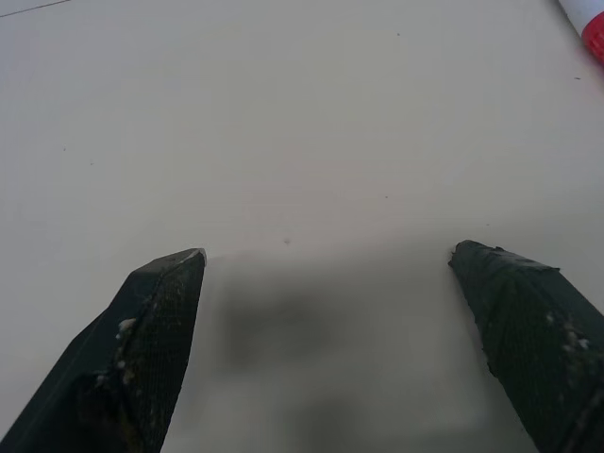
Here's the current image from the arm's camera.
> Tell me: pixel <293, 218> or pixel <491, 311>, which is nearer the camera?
pixel <491, 311>
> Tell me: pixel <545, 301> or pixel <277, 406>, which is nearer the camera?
pixel <545, 301>
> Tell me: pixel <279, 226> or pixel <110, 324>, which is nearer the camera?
pixel <110, 324>
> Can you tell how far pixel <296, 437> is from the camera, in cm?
about 9.0 cm
